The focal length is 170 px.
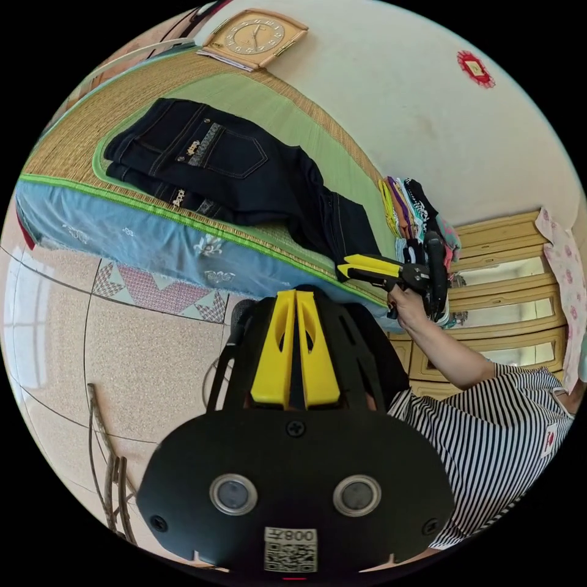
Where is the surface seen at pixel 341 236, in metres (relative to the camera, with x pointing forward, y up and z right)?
(0.459, 0.177, 0.131)

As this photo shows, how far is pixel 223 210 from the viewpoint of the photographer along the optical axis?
24.2 cm

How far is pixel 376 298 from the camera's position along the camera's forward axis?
0.57 meters

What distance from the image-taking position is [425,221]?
723 millimetres

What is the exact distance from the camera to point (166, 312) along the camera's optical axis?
659 millimetres

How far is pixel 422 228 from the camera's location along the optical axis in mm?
773

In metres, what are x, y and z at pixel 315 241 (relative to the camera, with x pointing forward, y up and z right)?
(0.382, 0.133, 0.047)

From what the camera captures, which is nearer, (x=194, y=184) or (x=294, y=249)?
(x=194, y=184)

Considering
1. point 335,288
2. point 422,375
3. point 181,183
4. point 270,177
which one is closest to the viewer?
point 181,183

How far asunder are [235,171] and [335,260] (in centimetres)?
31.2

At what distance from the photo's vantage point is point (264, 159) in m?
0.28

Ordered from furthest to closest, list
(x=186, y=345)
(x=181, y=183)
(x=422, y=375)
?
(x=422, y=375)
(x=186, y=345)
(x=181, y=183)

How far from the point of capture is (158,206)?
0.20 m

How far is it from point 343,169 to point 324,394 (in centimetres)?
85.5

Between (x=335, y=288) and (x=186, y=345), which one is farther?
(x=186, y=345)

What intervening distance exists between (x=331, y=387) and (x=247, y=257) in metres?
0.31

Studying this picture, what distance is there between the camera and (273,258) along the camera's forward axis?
33.7cm

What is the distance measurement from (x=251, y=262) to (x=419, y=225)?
0.94 meters

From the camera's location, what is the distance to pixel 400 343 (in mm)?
1490

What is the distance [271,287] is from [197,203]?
0.31m

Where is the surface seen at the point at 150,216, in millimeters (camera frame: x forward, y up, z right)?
(197, 133, -234)

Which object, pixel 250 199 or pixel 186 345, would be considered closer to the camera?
pixel 250 199

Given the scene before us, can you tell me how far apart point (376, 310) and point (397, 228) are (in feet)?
1.92
